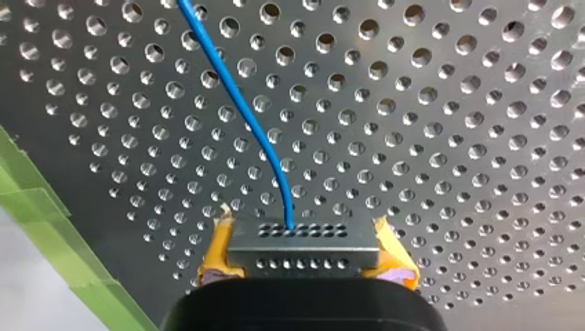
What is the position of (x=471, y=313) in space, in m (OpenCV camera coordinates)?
(0.130, 0.101, 0.307)

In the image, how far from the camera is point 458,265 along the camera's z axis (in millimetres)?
277

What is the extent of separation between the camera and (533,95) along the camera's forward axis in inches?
7.97

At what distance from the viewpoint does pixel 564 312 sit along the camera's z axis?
300mm

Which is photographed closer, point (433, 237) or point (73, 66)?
point (73, 66)

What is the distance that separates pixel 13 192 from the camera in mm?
264

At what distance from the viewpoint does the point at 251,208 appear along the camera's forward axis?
259 millimetres

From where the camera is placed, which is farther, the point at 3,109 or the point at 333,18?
the point at 3,109

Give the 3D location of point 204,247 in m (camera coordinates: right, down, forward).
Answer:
(-0.061, 0.048, 0.283)

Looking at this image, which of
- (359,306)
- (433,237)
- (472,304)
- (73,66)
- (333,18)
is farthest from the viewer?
(472,304)

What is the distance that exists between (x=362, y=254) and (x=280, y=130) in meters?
0.125

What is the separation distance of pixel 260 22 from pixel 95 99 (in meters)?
0.098

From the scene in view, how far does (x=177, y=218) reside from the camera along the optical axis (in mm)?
270

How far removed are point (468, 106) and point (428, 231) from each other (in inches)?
3.42

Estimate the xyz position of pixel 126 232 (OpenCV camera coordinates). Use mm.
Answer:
(-112, 37, 279)

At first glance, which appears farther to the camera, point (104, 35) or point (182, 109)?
point (182, 109)

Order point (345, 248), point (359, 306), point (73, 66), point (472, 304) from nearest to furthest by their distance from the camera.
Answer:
point (359, 306) < point (345, 248) < point (73, 66) < point (472, 304)

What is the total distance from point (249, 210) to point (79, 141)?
10.5 cm

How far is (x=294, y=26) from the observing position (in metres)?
0.190

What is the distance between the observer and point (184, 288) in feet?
1.024

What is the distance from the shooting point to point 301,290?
8.1cm

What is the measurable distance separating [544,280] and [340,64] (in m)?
0.209

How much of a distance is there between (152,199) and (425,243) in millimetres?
175
